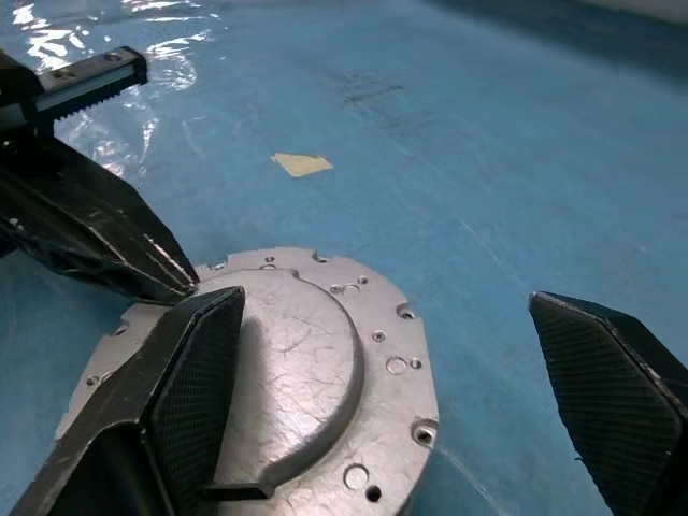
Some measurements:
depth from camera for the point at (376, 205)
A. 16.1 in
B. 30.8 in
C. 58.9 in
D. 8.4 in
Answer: D
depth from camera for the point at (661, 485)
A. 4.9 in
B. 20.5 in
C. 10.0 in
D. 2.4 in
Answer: D
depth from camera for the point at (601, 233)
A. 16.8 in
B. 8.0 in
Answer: B
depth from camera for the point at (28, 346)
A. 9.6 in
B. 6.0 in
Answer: B
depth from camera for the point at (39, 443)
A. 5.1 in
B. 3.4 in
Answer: A
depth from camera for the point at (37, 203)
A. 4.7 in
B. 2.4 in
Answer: A
